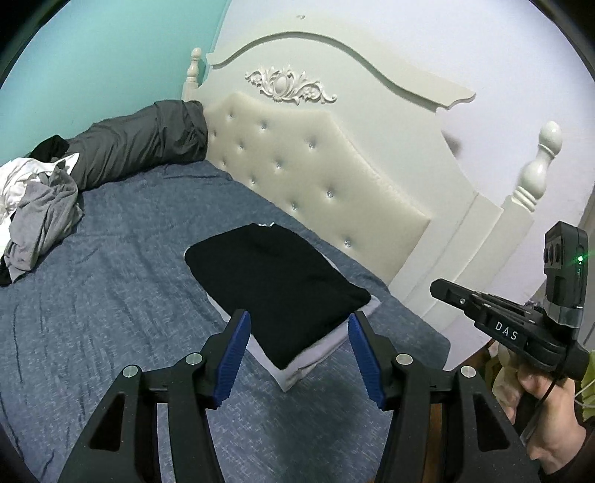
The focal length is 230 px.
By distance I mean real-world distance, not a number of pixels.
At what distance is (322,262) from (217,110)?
0.75 m

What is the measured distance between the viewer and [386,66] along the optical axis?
1.130 ft

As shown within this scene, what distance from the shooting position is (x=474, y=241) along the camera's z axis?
0.39 m

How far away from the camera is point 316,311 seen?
0.35 m

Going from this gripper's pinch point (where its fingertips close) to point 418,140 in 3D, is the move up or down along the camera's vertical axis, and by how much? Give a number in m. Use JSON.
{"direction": "up", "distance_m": 0.270}

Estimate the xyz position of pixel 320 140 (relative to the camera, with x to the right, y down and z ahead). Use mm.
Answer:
(55, -284, 533)

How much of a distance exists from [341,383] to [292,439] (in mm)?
130

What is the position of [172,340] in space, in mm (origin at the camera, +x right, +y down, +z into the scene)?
(-228, 159, 345)

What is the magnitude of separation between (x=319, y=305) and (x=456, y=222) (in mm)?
341

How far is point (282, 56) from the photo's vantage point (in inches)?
19.47

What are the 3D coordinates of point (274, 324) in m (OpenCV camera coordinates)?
(-0.036, 0.108, 0.329)

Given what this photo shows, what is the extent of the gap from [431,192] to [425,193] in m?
0.01

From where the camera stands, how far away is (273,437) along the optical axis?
25.5 cm

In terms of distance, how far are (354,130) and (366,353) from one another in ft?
1.73

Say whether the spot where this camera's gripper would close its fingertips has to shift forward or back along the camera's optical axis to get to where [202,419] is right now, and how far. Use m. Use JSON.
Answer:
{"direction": "back", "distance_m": 0.083}

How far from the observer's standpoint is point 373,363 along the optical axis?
0.07 m

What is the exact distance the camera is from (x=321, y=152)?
21.38 inches

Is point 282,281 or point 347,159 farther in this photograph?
point 347,159

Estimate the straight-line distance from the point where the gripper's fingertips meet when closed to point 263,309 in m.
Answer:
0.23

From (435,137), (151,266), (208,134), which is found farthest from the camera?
(208,134)

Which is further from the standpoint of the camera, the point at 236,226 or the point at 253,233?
the point at 236,226

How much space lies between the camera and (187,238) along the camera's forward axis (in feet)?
1.80

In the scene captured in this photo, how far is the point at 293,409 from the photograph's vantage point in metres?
0.30

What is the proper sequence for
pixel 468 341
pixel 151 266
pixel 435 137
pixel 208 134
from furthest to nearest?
pixel 208 134
pixel 468 341
pixel 151 266
pixel 435 137

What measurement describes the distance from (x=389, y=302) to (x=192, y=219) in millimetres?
575

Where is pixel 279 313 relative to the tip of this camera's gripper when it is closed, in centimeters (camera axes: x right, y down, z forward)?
(-2.9, 5.9, 21.0)

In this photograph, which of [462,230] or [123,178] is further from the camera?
[123,178]
